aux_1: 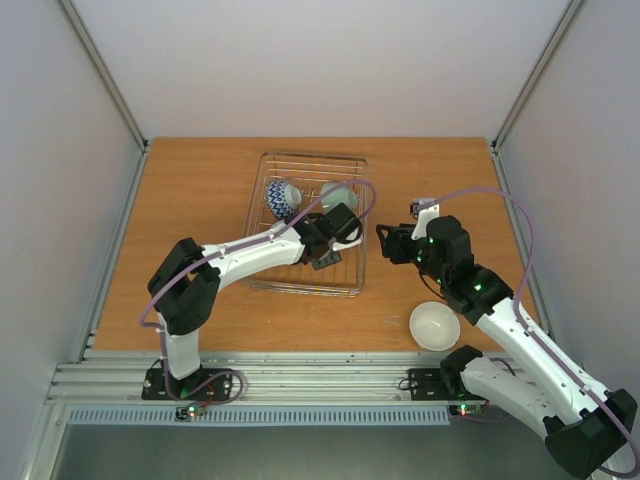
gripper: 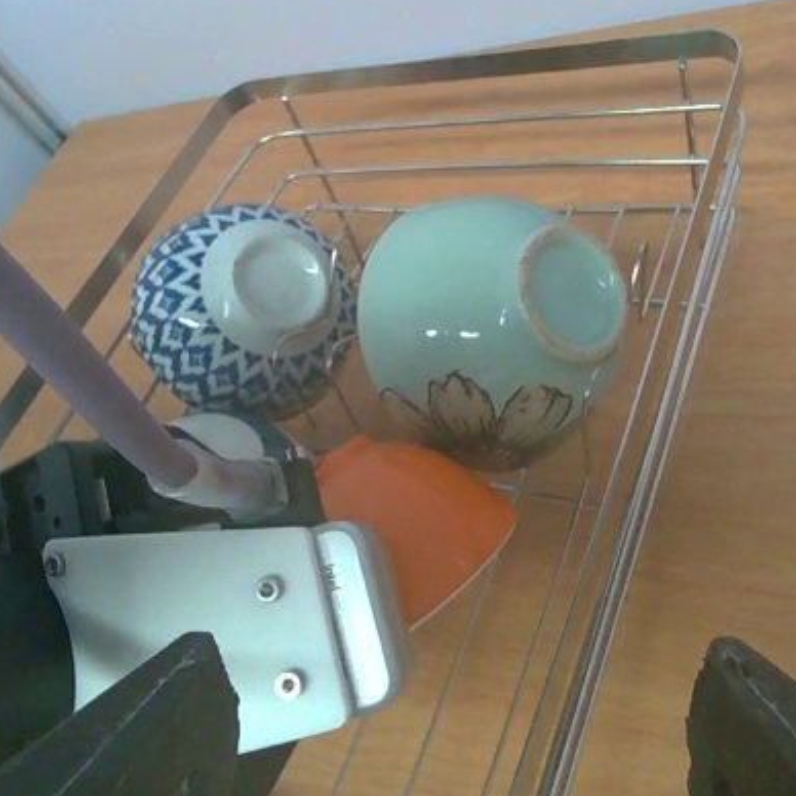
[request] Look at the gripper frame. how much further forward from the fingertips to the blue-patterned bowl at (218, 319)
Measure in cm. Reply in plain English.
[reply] 27.9 centimeters or so.
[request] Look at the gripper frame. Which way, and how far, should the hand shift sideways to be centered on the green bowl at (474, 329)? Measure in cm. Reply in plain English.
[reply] Something like 0.4 centimeters right.
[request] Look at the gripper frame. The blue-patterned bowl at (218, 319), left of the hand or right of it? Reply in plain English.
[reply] The blue-patterned bowl at (218, 319)? left.
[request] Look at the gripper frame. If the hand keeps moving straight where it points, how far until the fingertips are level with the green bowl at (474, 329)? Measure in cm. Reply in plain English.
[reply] The green bowl at (474, 329): 20.3 centimeters.
